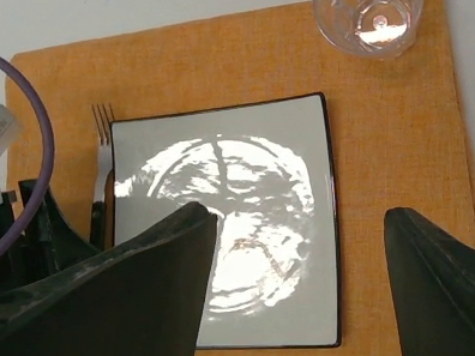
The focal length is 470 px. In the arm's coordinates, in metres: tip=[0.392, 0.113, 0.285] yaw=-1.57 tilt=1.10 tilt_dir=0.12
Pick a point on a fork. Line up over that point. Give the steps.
Fork: pixel (101, 112)
Spot straight below the gripper: (371, 243)
Offset right in the picture: about -0.272 m
Offset up in the picture: about 0.134 m
Picture right, in the arm's axes = (cos(yaw), sin(yaw)) = (cos(-1.57), sin(-1.57)) = (0.001, -1.000)
Picture up, in the arm's axes = (-sin(yaw), cos(yaw)) = (1.000, 0.001)
Move = offset right * picture right + offset up * picture up = -0.272 * (0.001, -1.000) + 0.134 * (1.000, 0.001) = (0.134, 0.272) m
Goal = tip + move = (0.392, 0.113) + (0.134, 0.272) = (0.526, 0.385) m
Length of the move = sqrt(0.134^2 + 0.272^2) = 0.303 m
Lined up before the move (within 0.02 m)? 0.303 >= 0.02, so no
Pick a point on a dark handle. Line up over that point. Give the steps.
Dark handle: pixel (98, 207)
Spot straight below the gripper: (371, 243)
Offset right in the picture: about -0.262 m
Offset up in the picture: about 0.035 m
Picture right, in the arm's axes = (cos(yaw), sin(yaw)) = (cos(-1.57), sin(-1.57)) = (0.001, -1.000)
Picture up, in the arm's axes = (-sin(yaw), cos(yaw)) = (1.000, 0.001)
Move = offset right * picture right + offset up * picture up = -0.262 * (0.001, -1.000) + 0.035 * (1.000, 0.001) = (0.035, 0.262) m
Goal = tip + move = (0.392, 0.113) + (0.035, 0.262) = (0.427, 0.375) m
Length of the move = sqrt(0.035^2 + 0.262^2) = 0.264 m
Lined up before the move (within 0.02 m)? 0.264 >= 0.02, so no
